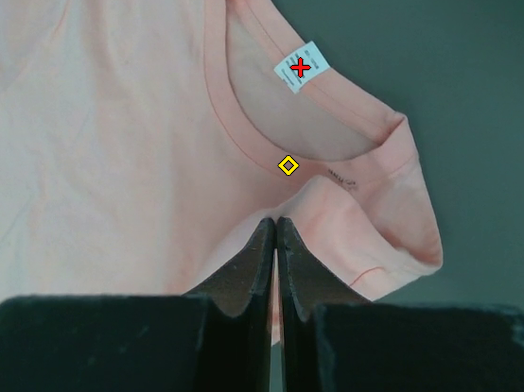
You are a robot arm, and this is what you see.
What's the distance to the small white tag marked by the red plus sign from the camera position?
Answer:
26.7 cm.
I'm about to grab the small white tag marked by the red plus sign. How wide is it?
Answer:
3.2 cm.
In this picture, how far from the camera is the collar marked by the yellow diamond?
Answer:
28.1 cm.
